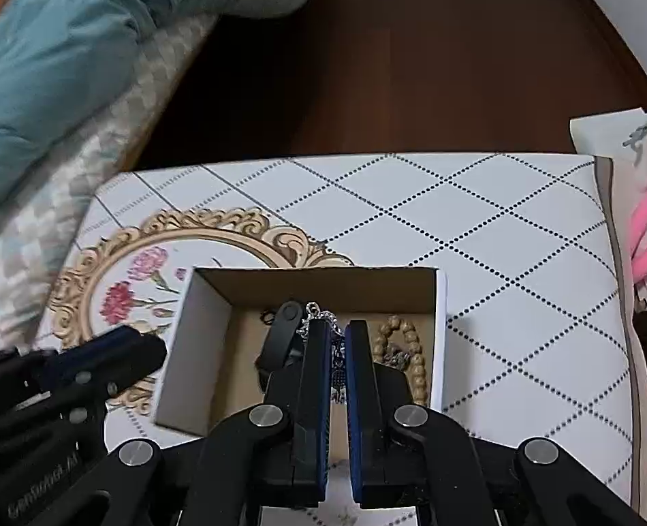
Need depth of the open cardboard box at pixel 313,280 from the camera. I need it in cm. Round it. 28 centimetres
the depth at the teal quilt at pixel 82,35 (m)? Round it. 0.46 metres
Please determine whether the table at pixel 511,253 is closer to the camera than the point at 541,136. Yes
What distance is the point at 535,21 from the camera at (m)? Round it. 1.10 metres
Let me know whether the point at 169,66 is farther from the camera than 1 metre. No
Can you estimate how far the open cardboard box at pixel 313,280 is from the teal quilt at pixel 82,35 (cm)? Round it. 50 centimetres
